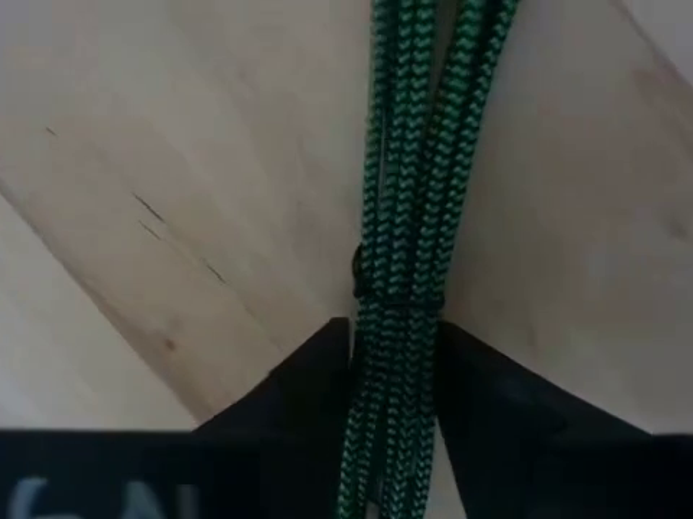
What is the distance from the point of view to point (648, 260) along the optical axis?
0.308 ft

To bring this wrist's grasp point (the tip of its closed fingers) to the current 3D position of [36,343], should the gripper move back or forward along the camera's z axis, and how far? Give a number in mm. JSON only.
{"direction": "forward", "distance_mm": 20}

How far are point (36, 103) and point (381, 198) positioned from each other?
9.3 centimetres

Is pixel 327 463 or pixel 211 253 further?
pixel 211 253

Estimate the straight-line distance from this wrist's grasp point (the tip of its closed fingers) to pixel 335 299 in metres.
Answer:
0.018

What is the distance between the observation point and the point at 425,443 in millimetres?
98

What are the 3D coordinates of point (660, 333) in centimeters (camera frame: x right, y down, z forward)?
(6.6, 1.6, 9.5)

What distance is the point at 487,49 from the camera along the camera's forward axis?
8.4 centimetres

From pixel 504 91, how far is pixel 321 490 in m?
0.082

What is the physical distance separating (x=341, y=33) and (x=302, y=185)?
0.033 metres

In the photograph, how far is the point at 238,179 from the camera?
0.110 meters

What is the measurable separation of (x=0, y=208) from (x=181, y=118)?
58 millimetres

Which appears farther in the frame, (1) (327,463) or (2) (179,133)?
(2) (179,133)

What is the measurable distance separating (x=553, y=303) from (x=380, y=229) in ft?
0.135

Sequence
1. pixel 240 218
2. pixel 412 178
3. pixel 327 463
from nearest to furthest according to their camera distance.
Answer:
pixel 327 463
pixel 412 178
pixel 240 218

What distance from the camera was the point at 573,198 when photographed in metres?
0.095

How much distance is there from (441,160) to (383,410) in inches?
2.05

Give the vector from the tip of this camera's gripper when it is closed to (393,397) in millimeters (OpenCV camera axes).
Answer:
(-2, 8, -12)

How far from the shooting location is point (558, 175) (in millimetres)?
95

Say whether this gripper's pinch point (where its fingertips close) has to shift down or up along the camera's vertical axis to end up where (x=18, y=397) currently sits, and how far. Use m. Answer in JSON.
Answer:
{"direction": "down", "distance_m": 0.019}

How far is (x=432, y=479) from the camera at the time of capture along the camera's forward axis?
107 millimetres

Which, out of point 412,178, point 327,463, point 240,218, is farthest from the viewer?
point 240,218

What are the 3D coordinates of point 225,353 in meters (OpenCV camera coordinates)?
(-0.030, 0.024, 0.117)

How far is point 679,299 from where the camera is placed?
9.4cm

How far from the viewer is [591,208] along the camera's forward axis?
0.095 metres

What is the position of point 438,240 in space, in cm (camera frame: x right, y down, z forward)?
(1.8, -0.4, 9.1)

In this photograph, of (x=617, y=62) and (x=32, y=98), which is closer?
(x=617, y=62)
